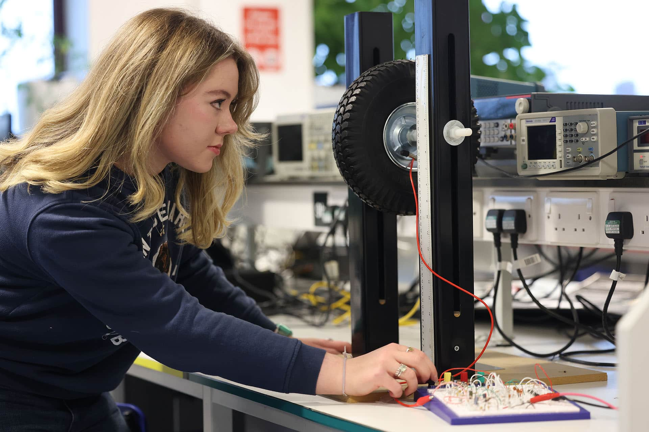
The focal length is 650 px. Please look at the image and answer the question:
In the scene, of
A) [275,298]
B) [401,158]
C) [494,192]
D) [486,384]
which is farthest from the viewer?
[275,298]

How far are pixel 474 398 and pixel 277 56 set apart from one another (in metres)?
3.14

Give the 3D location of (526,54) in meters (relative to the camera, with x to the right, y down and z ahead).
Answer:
(1.96, -1.57, 6.34)

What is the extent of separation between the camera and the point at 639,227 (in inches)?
50.2

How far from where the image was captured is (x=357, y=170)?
45.2 inches

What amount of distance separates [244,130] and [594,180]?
2.41 ft

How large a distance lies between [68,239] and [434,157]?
589 mm

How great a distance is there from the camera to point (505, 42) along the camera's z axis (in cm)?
655

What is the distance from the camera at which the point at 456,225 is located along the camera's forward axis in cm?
110

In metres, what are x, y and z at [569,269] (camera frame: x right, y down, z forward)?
(0.79, 0.17, 2.09)

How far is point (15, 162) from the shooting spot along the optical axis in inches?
46.4

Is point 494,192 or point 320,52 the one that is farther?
point 320,52

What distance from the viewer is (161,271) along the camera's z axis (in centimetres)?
124

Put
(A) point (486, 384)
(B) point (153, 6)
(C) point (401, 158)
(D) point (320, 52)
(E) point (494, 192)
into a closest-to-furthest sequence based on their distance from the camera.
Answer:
(A) point (486, 384)
(C) point (401, 158)
(E) point (494, 192)
(B) point (153, 6)
(D) point (320, 52)

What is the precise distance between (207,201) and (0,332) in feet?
1.56

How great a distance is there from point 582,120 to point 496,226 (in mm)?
323

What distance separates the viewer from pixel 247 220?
8.24ft

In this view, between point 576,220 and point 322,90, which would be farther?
point 322,90

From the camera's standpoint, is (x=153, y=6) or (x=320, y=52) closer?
(x=153, y=6)

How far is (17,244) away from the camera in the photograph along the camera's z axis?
3.49 ft

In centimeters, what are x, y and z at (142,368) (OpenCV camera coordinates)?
(-44, 37, 156)

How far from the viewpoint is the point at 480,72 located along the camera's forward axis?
652 cm

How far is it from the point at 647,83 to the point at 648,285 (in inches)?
163
